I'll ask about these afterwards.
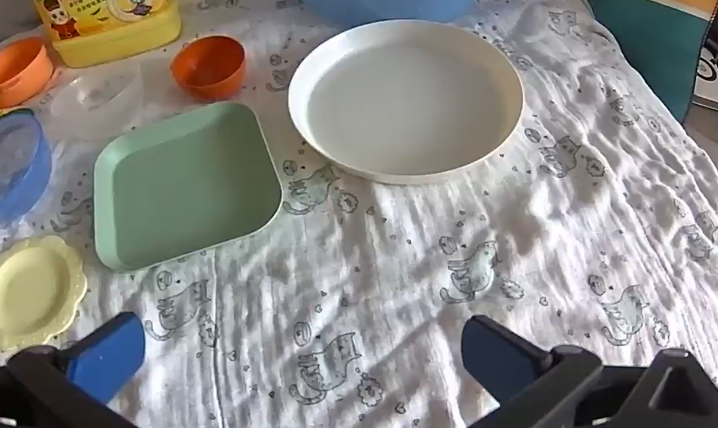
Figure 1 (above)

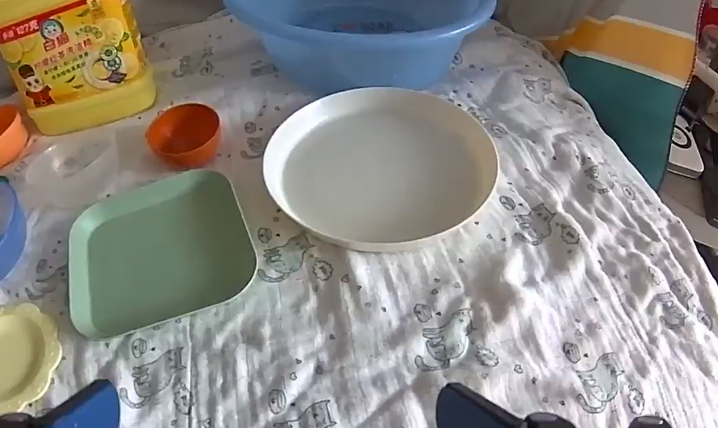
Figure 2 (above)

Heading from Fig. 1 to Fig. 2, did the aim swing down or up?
up
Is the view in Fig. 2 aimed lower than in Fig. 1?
no
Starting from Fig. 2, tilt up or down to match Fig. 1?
down
